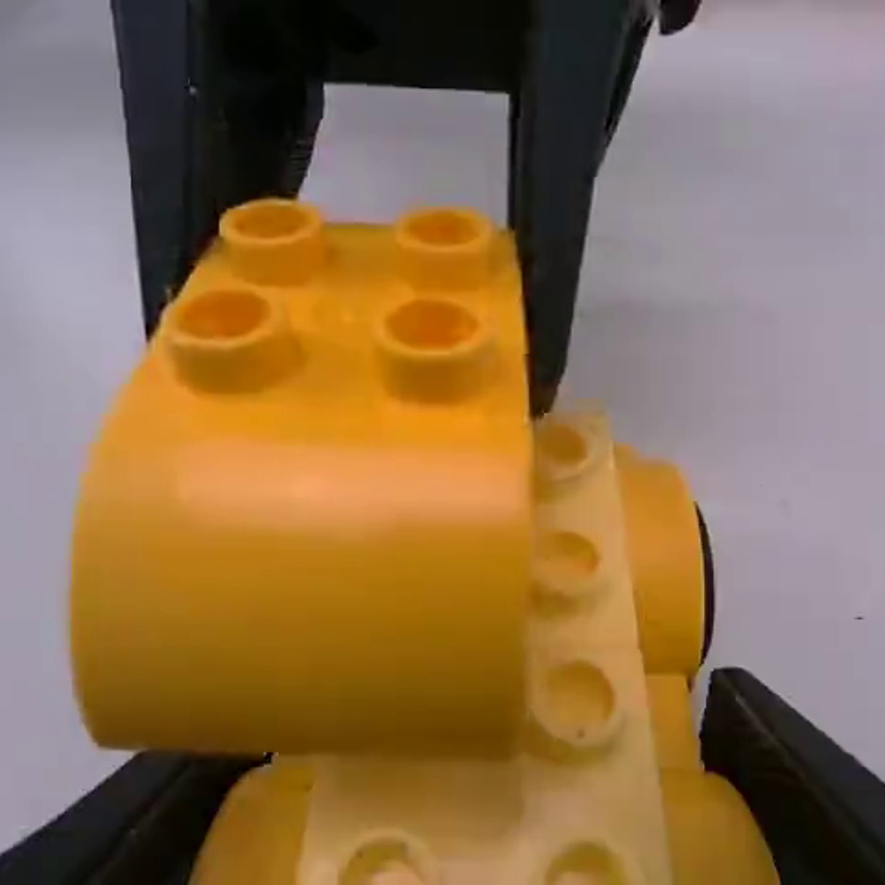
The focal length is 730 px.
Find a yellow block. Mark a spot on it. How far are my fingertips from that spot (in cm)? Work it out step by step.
Where the fingertips would meet: at (492, 716), depth ≈ 9.5 cm
Yellow block: at (303, 554), depth ≈ 4.7 cm
Ahead = object depth − fingertip depth = 4.7 − 9.5 = -4.8 cm
Right of the fingertips ≈ -1.3 cm
Down from the fingertips ≈ -2.8 cm
Straight-line distance = √(ahead² + right² + down²) = √((-4.8)² + (-1.3)² + (-2.8)²) = 5.7 cm
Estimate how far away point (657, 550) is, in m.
0.09
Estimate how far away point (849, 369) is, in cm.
16.1
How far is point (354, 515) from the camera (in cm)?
4.7
